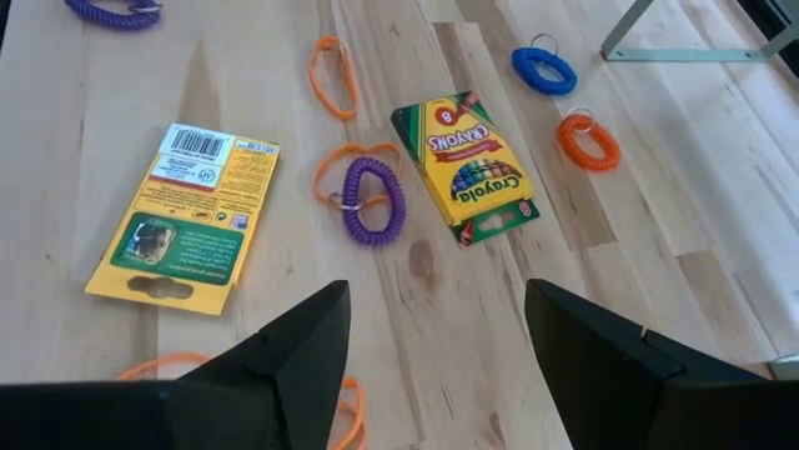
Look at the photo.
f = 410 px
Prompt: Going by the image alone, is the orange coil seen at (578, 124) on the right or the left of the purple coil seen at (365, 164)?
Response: right

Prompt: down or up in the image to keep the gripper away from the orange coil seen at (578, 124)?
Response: down

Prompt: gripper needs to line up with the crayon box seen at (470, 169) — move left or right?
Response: right

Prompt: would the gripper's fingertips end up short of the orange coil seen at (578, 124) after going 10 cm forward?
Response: yep

